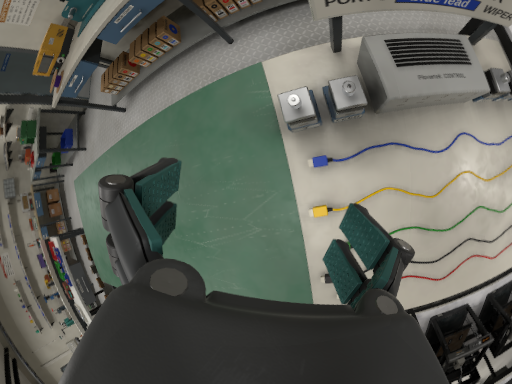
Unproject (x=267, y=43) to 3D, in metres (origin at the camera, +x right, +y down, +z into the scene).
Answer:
(0.079, -1.020, 1.088)

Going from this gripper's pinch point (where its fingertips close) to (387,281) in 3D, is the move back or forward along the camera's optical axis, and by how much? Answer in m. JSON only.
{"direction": "back", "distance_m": 0.076}

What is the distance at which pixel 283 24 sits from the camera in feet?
3.348

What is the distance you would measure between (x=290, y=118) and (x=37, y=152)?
123.95 inches

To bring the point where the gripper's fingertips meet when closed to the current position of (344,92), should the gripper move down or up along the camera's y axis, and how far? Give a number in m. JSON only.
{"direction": "up", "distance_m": 0.135}

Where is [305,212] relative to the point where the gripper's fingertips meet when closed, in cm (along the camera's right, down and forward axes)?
(8.3, 1.9, 20.5)

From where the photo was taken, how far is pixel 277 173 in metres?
0.338

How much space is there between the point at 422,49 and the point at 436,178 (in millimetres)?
210

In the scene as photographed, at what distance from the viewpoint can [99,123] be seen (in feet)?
6.348

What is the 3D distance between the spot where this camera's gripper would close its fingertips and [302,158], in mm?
219

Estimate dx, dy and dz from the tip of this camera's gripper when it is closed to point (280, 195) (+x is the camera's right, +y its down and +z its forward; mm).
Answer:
(40, -10, 214)

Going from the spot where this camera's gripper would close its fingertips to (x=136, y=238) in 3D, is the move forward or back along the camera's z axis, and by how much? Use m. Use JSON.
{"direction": "back", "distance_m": 0.082}

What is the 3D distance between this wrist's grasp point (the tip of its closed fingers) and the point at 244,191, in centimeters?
24.0

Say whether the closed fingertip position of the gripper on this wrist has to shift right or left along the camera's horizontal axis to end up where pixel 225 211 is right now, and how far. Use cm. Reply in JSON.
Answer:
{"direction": "left", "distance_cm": 6.4}

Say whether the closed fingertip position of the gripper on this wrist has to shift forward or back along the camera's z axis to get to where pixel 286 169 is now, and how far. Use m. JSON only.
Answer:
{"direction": "forward", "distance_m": 0.204}

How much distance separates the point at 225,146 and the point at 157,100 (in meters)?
1.576

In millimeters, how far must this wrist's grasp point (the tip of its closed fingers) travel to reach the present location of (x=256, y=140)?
240

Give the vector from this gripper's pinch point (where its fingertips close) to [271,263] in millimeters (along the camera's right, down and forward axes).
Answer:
(27, 124, 240)

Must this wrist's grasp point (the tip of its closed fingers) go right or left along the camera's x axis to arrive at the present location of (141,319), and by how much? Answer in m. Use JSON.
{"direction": "left", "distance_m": 0.022}

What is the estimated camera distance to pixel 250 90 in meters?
0.332
